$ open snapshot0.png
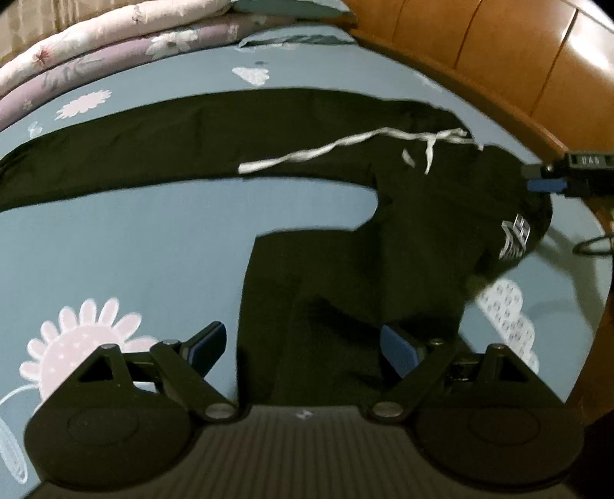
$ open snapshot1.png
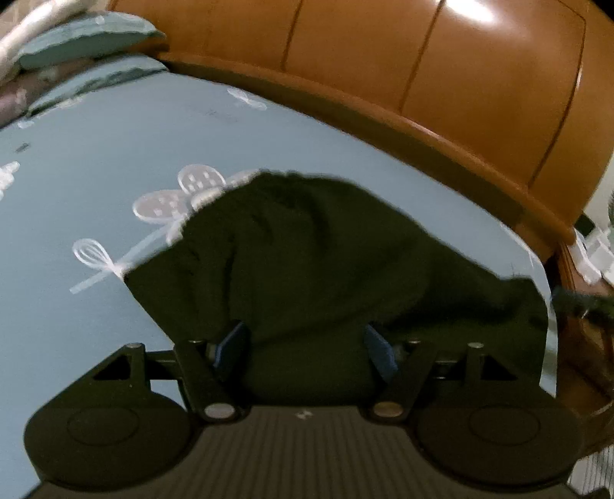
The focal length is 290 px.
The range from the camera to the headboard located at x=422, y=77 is 36 centimeters.
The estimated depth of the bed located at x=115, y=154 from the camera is 31 centimeters.
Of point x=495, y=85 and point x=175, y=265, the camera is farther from point x=495, y=85.
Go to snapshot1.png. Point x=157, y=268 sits 18 centimeters from the camera.
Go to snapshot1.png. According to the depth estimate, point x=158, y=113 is 41 centimeters from the camera.
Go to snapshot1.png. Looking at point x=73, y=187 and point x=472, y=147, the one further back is point x=472, y=147.
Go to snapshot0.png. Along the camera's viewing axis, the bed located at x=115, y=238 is 24 centimeters out.
